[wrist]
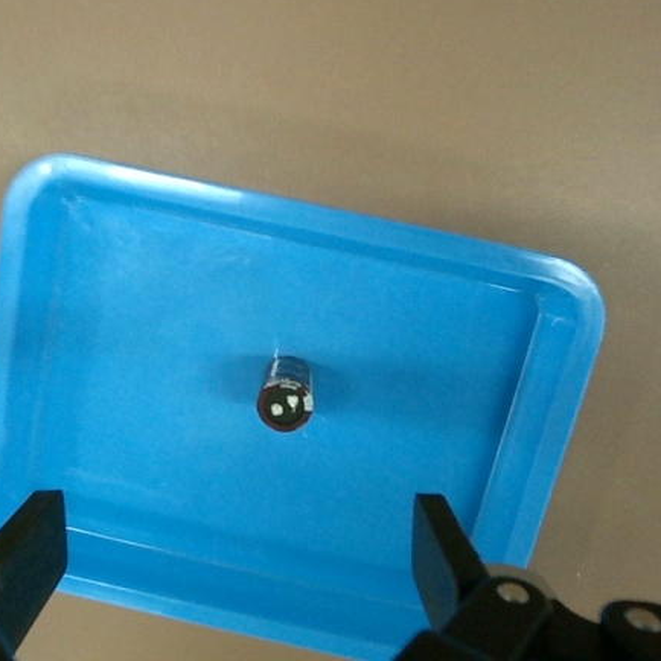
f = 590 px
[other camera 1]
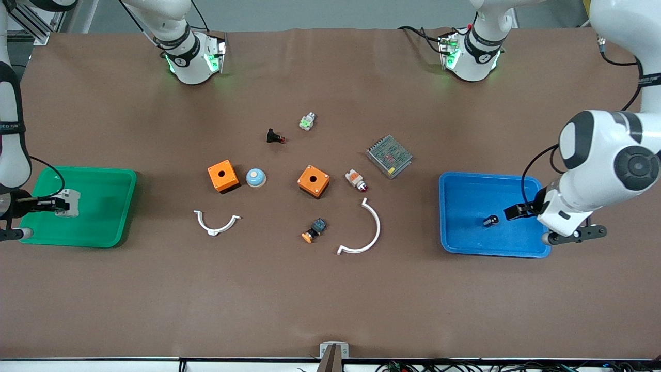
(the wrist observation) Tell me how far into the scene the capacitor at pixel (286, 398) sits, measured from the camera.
12.3 inches
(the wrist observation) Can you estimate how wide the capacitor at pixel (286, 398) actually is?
1.1 inches
